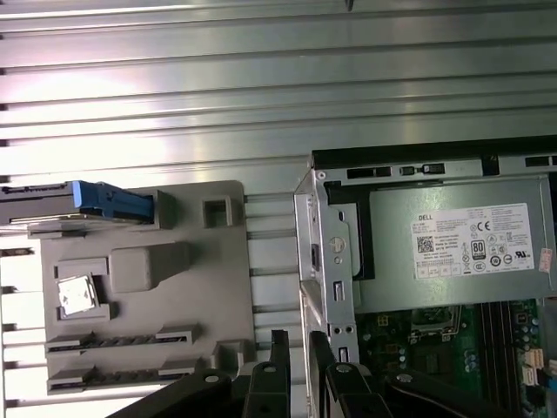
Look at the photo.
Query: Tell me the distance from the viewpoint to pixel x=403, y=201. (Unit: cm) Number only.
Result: 21.7
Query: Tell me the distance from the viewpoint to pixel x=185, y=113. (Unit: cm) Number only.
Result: 37.6
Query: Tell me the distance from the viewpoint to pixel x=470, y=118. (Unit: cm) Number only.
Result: 38.3
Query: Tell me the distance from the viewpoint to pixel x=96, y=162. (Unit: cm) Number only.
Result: 37.2
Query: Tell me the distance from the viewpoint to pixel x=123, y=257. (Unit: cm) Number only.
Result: 22.5
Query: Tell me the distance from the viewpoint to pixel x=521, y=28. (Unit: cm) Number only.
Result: 39.0
